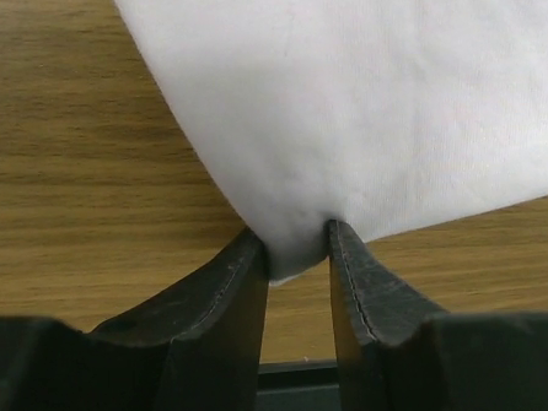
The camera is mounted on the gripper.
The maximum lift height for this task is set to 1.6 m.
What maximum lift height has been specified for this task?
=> 1.6 m
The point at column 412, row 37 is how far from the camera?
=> around 4.2 inches
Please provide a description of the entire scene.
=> A pale, plain piece of fabric extends across the upper part of the view, and its lower corner is gathered between two black gripper fingers. Beneath it lies a brown surface with visible wood grain. A dark strip is visible at the bottom edge between the fingers.
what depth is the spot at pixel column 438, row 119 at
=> around 4.7 inches
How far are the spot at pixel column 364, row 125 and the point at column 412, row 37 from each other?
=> around 1.0 inches
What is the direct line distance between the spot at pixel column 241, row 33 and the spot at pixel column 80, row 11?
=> around 1.4 inches
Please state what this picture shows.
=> A dark two-fingered gripper is pinching the corner of a piece of white fabric above a brown wood-grain surface.
